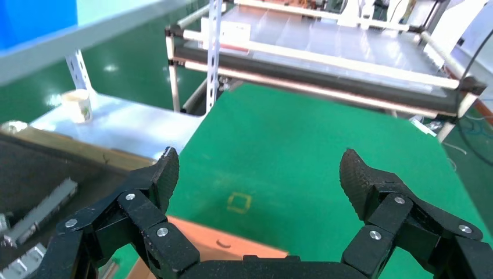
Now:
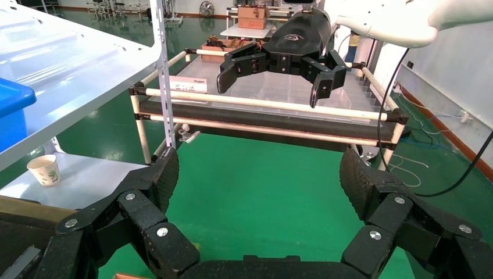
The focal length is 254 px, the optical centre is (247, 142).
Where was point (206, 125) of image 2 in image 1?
[245, 78]
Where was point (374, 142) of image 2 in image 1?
[434, 113]
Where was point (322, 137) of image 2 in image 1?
[375, 102]
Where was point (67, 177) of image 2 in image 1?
[98, 117]
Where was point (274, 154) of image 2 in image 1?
[327, 112]
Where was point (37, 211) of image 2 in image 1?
[71, 146]
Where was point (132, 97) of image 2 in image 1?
[167, 39]
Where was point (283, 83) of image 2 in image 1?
[331, 40]
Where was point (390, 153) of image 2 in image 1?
[450, 128]
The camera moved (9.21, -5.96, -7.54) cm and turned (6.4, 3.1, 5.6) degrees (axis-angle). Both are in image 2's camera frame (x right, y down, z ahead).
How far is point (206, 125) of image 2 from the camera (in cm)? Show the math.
Match in image 1: (245, 78)
Lens distortion: small
Without the rotation = (245, 78) rotated by (-6.4, -3.1, -5.6) degrees = (227, 108)
Disparity in x = 227 - 206 = 21 px
Pixels from centre = 227 - 247 = -20 px
Depth = (focal length * move right - pixels from centre * move ahead) / disparity = (254 * 9.21 - (-20) * (-7.54)) / 21 = (2339.34 - 150.8) / 21 = 2188.54 / 21 = 104.2 cm
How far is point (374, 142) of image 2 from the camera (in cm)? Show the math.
Match in image 1: (434, 113)
Lens distortion: small
Without the rotation = (434, 113) rotated by (-6.4, -3.1, -5.6) degrees = (410, 125)
Disparity in x = 410 - 374 = 36 px
Pixels from centre = 410 - 247 = 163 px
Depth = (focal length * move right - pixels from centre * move ahead) / disparity = (254 * 9.21 - 163 * (-7.54)) / 36 = (2339.34 - (-1229.02)) / 36 = 3568.36 / 36 = 99.1 cm
